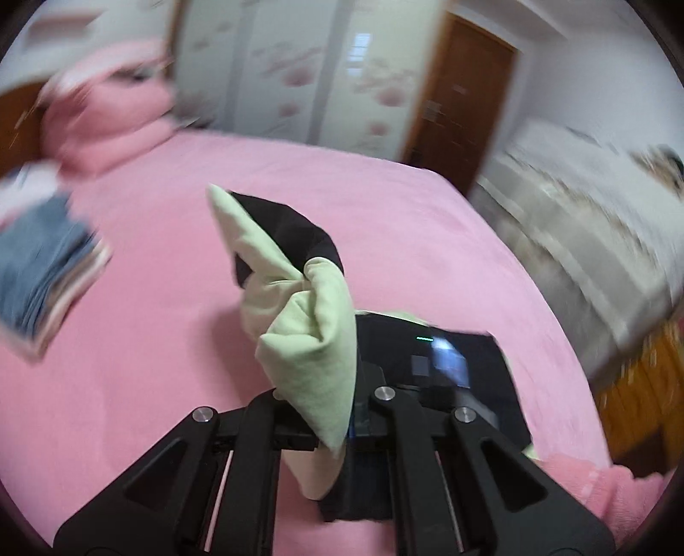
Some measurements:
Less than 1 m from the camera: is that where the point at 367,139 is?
No
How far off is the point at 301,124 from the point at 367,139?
0.61 m
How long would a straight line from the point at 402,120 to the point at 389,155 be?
0.37 m
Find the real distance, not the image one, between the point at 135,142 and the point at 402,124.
2.12 m
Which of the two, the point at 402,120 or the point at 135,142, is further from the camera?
The point at 402,120
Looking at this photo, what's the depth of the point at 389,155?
2.25 m
